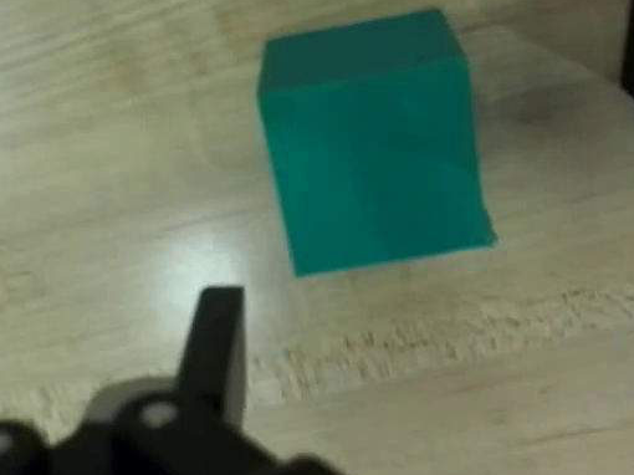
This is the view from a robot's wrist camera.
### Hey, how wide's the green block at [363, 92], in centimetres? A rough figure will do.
4 cm

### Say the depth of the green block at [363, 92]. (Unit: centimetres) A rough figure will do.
19 cm

